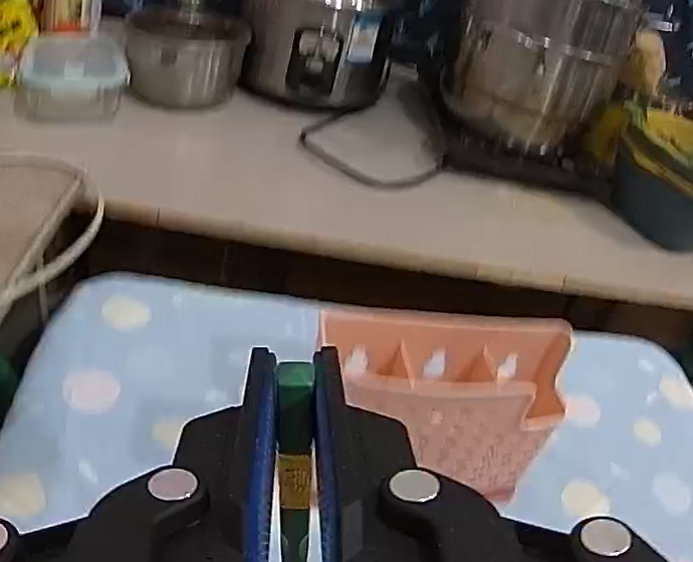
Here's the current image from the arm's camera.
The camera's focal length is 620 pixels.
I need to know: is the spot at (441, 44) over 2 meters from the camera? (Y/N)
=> N
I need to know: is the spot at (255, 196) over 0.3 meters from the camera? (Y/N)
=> Y
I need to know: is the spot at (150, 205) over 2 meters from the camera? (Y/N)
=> N
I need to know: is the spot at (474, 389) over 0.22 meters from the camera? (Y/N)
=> Y
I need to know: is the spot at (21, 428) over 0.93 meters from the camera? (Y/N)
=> N
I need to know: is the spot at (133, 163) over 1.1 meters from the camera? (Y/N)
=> N
